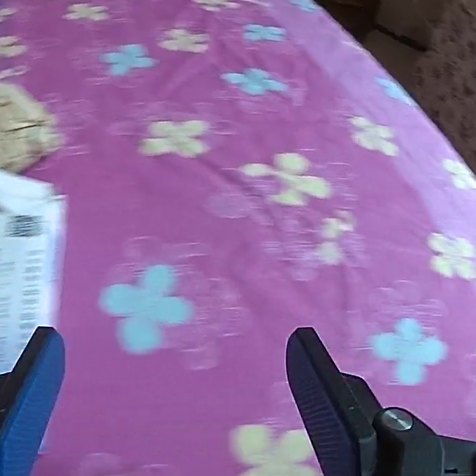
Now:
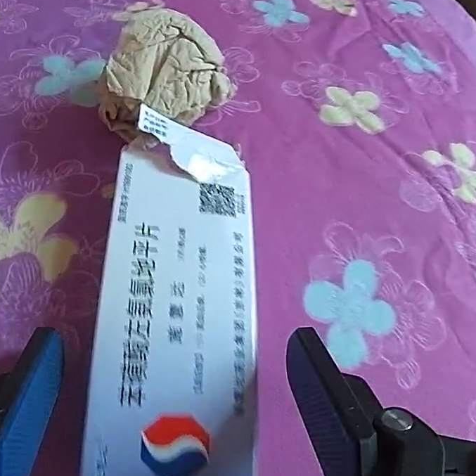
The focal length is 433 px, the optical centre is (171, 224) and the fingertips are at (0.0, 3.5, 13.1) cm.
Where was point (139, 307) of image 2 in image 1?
out of view
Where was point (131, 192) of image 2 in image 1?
out of view
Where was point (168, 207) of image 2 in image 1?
out of view
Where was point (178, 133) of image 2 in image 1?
[1, 180]
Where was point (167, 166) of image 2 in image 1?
out of view
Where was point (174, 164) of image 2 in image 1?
out of view
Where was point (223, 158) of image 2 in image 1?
[32, 194]
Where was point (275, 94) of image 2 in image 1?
[104, 135]
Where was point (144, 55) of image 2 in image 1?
out of view
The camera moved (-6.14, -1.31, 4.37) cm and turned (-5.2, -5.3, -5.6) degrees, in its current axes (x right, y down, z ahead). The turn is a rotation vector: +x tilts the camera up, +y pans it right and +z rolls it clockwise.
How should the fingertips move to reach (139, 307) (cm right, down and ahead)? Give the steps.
Match in image 1: out of view, so can't triangulate
Depth by eye ≈ 11.8 cm
Right of the camera = (x - centre x) × depth / focal length = (139 - 171) × 11.8 / 433 = -0.9 cm
Down from the camera = (y - centre y) × depth / focal length = (307 - 224) × 11.8 / 433 = 2.3 cm
Offset = (right, down, depth) - fingertips = (-0.9, 2.3, 11.8) - (0.0, 3.5, 13.1) = (-0.9, -1.2, -1.3) cm
If I closed now, would that point be between the fingertips? maybe
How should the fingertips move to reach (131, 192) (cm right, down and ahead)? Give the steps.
Match in image 1: out of view, so can't triangulate
Depth by eye ≈ 13.7 cm
Right of the camera = (x - centre x) × depth / focal length = (131 - 171) × 13.7 / 433 = -1.3 cm
Down from the camera = (y - centre y) × depth / focal length = (192 - 224) × 13.7 / 433 = -1.0 cm
Offset = (right, down, depth) - fingertips = (-1.3, -1.0, 13.7) - (0.0, 3.5, 13.1) = (-1.3, -4.5, 0.6) cm
If I closed now, would that point be between the fingertips? no
